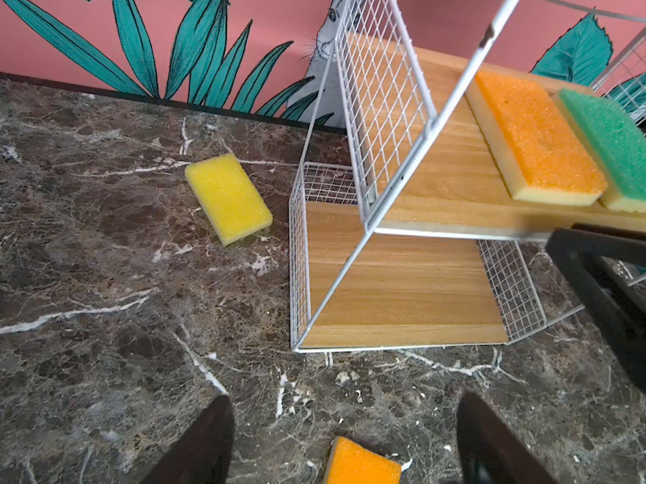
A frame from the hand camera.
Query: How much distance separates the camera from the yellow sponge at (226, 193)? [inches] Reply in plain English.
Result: The yellow sponge at (226, 193) has a depth from the camera of 17.5 in.
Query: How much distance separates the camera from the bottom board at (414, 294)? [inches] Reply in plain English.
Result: The bottom board at (414, 294) has a depth from the camera of 18.1 in.
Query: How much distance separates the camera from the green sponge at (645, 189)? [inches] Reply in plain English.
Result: The green sponge at (645, 189) has a depth from the camera of 10.0 in.
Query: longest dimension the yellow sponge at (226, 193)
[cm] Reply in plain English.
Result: Along its longest axis, the yellow sponge at (226, 193) measures 11.8 cm.
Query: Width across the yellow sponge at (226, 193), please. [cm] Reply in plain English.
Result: For the yellow sponge at (226, 193), the width is 6.9 cm.
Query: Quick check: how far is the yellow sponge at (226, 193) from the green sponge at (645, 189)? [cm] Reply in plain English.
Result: The direct distance between the yellow sponge at (226, 193) and the green sponge at (645, 189) works out to 42.6 cm.
